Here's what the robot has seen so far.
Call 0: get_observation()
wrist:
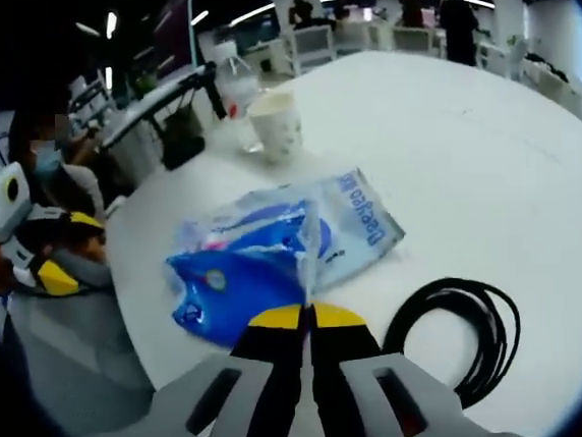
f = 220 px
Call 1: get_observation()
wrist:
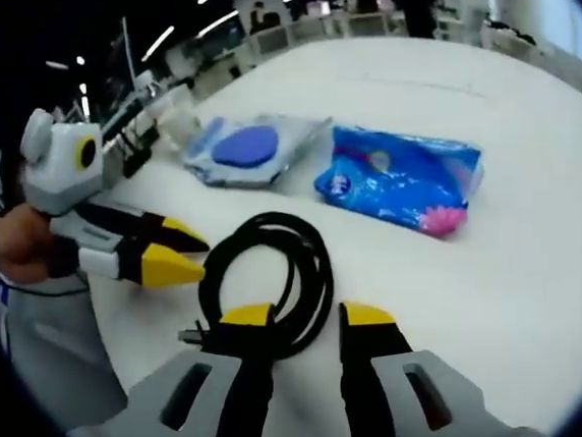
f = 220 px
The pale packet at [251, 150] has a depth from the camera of 24.4 cm.
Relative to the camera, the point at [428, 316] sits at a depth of 9.9 cm.
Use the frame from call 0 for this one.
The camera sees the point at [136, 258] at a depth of 24.9 cm.
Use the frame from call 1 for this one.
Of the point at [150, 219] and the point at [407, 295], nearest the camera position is the point at [407, 295].
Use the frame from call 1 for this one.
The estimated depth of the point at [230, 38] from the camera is 309.2 cm.
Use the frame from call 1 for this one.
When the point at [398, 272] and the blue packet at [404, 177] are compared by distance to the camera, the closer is the point at [398, 272].
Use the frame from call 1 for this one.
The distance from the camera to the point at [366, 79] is 31.5 cm.
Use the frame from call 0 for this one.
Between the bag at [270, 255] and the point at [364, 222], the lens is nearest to the bag at [270, 255].
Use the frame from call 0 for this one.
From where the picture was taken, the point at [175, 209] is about 29.1 cm away.
